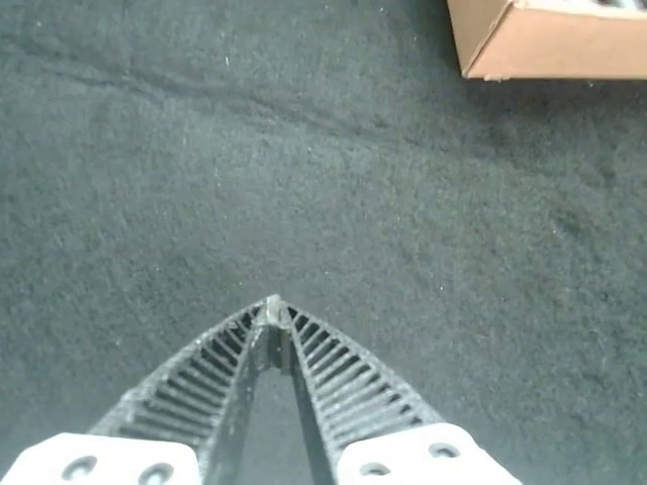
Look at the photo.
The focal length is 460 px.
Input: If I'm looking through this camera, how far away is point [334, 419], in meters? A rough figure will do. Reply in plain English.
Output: In this image, the depth of point [334, 419] is roughly 0.09 meters.
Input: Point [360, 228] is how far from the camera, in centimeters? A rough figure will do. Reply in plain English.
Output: The distance between the lens and point [360, 228] is 24 centimeters.
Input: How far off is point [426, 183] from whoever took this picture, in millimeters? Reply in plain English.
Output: From the lens, point [426, 183] is about 249 millimeters away.
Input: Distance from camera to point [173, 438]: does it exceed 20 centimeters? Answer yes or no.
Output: no
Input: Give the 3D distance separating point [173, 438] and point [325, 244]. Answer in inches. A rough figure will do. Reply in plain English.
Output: As the crow flies, point [173, 438] to point [325, 244] is 6 inches.
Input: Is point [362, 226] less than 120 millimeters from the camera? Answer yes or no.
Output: no
